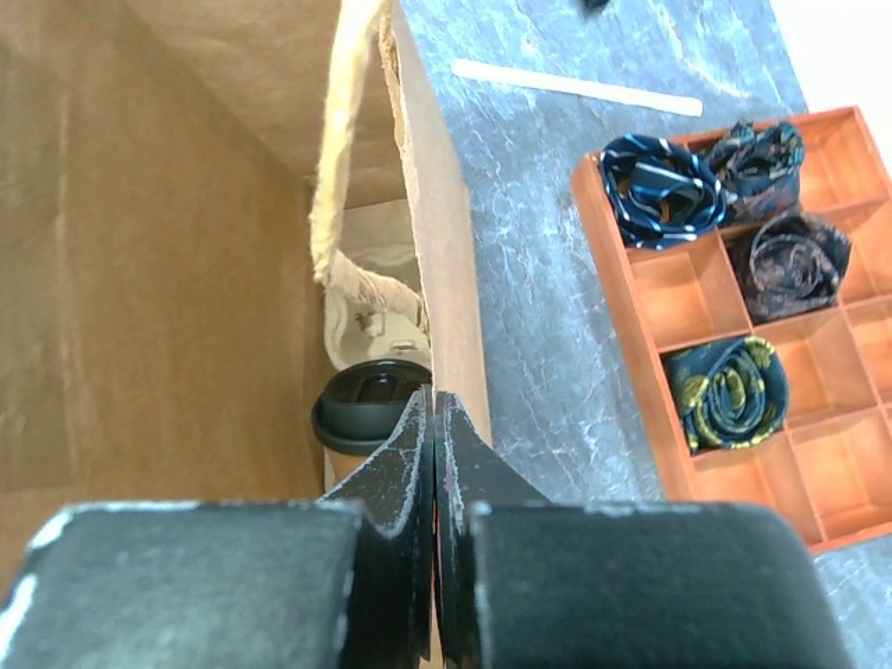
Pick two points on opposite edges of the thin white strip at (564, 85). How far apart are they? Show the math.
Real size ≈ 24.6 cm
Opposite edges: (451, 66), (702, 109)
Size in pixels = sqrt((702 - 451)^2 + (109 - 66)^2) = 255 px
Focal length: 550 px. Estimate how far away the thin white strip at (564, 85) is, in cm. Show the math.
Depth = focal length * real size / size in pixels = 550 * 24.6 / 255 = 53.1 cm
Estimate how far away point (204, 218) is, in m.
0.274
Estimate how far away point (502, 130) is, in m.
0.503
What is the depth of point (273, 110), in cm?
30.6
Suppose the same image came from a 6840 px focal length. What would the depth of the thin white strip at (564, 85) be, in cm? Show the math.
Depth = focal length * real size / size in pixels = 6840 * 24.6 / 255 = 659.9 cm
